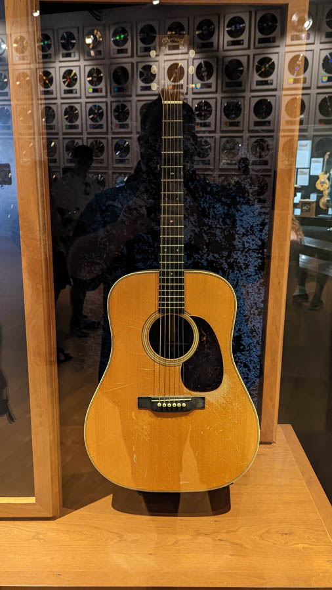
The camera is separated from the guitar bridge by 4.2 feet.
Between the guitar bridge at (x=170, y=403) and the guitar neck at (x=172, y=210), the distance is 1.4 feet.
The acoustic guitar at (x=166, y=356) has a depth from the camera of 4.3 feet.
The z-distance from the camera to the guitar neck at (x=172, y=210) is 4.2 feet.
From where the picture was taken, the guitar stand is about 4.5 feet away.
The camera is separated from pixel (x=196, y=191) by 4.4 feet.
Pixel (x=185, y=407) has a depth from the camera of 4.2 feet.
